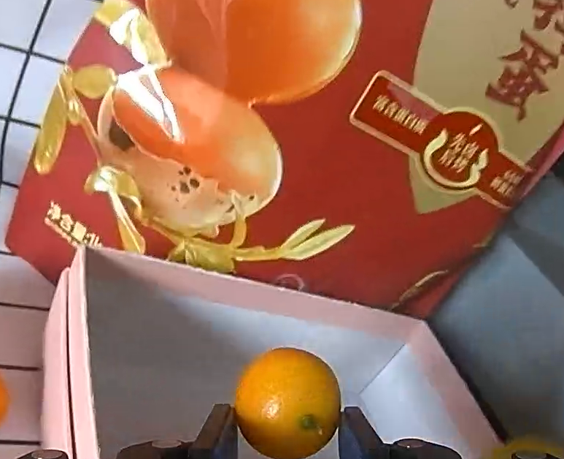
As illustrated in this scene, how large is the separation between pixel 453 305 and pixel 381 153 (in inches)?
6.55

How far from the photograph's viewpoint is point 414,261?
0.277 meters

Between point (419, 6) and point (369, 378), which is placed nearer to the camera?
point (419, 6)

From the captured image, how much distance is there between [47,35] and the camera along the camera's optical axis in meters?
0.255

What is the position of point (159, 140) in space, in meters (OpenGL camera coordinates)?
(-0.052, 0.038, -0.225)

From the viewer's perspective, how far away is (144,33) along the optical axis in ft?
0.697

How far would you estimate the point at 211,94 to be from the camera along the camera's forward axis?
217 millimetres

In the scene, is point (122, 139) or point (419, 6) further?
point (122, 139)

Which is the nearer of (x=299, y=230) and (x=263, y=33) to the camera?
(x=263, y=33)

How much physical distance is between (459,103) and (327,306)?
114mm

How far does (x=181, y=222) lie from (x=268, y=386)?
0.125 m

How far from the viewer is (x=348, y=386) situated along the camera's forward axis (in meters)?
0.311

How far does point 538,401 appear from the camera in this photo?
0.957 ft

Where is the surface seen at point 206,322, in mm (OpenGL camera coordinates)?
(-34, -41, -240)

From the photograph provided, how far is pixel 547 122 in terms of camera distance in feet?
0.836

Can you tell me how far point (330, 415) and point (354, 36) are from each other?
5.88 inches

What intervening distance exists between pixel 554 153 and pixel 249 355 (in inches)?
7.96

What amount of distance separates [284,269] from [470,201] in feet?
0.329

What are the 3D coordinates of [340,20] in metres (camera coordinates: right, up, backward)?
(0.023, 0.084, -0.206)

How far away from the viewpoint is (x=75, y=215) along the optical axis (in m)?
0.249

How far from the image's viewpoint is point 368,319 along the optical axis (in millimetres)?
277

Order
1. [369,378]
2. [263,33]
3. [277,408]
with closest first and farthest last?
[277,408] → [263,33] → [369,378]

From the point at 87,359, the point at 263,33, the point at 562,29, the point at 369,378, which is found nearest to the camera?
the point at 87,359
